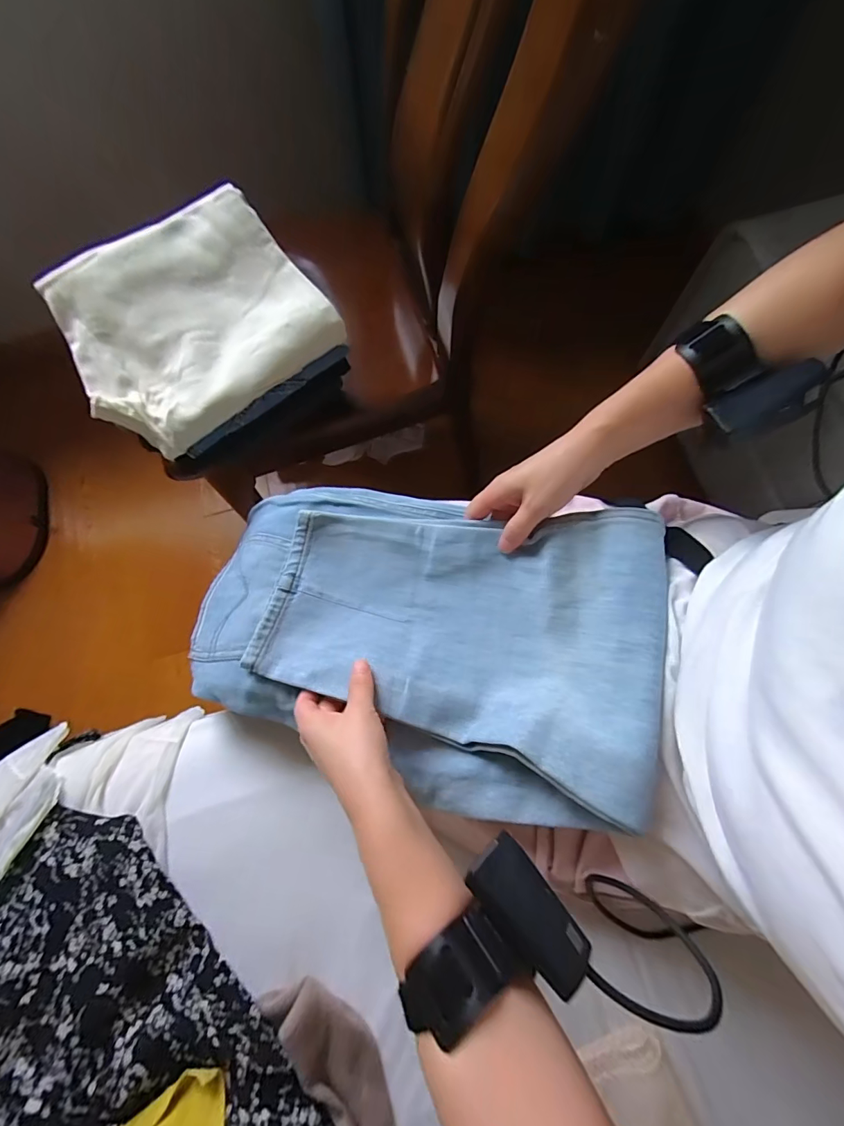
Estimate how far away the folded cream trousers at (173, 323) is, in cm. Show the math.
Opposite edges: (90, 413), (303, 271)
Real span ≈ 28.3 cm
Apparent span = √((303 − 90)² + (413 − 271)²) = 256 px
Focal length ≈ 440 px
Depth = focal length × real span ÷ apparent span = 440 × 28.3 ÷ 256 = 48.6 cm
